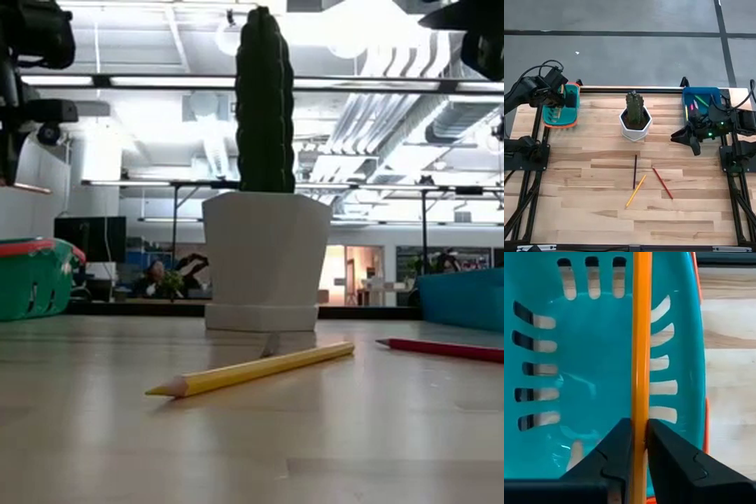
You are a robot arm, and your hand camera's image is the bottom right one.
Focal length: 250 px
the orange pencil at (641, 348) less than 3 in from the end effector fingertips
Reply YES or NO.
YES.
